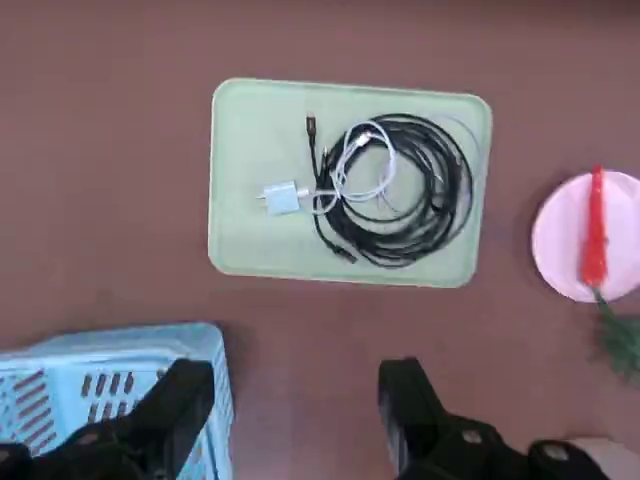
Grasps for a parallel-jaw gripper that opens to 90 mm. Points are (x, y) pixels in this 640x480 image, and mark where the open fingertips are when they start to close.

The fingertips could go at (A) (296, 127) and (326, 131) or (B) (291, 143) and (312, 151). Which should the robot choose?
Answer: A

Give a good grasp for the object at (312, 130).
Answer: [[290, 136], [332, 137]]

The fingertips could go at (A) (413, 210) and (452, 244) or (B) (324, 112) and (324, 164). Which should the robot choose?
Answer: A

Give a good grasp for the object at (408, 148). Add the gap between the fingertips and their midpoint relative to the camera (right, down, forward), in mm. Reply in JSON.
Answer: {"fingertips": [[414, 178], [460, 137]], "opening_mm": 83, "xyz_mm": [157, -118, 531]}

